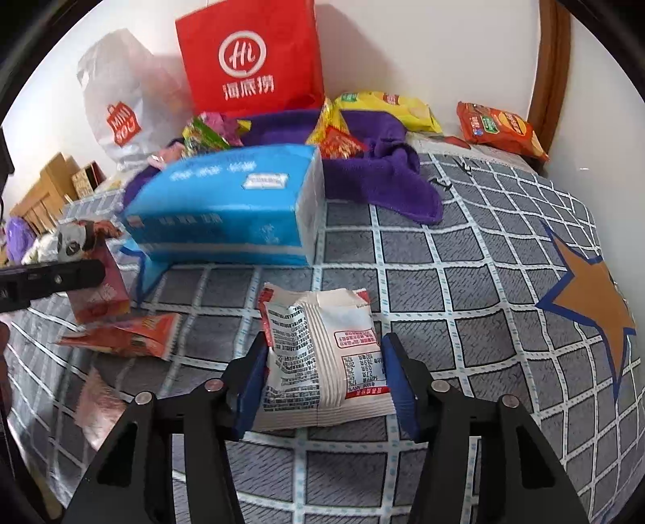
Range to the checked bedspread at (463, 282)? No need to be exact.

About 15 centimeters

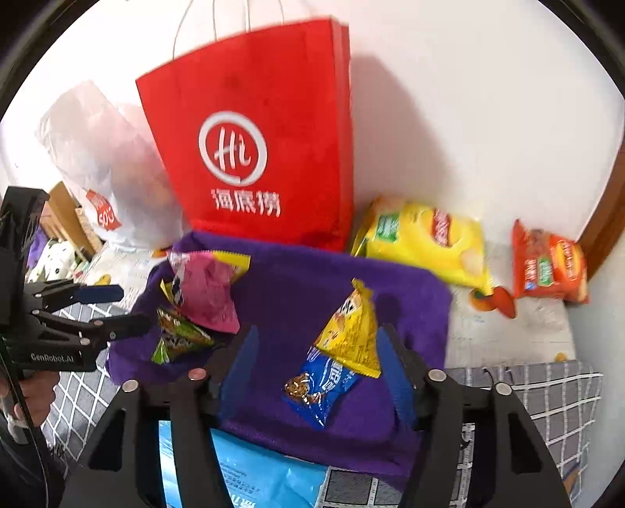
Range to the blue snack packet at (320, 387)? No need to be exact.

About 19 centimeters

